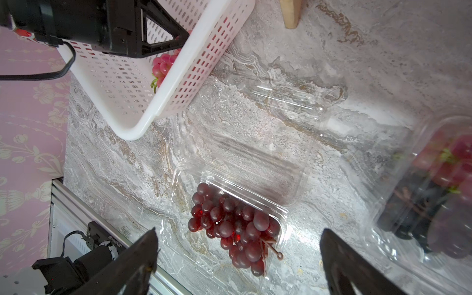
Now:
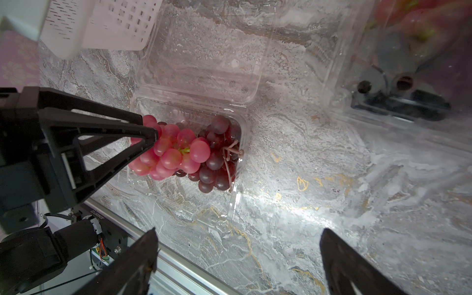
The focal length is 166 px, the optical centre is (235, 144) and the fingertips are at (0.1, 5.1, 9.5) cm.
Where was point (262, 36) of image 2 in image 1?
[301, 132]
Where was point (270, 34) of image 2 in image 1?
[309, 132]
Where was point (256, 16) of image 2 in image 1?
[297, 113]
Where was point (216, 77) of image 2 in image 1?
[252, 153]
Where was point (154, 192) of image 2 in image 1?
[176, 236]
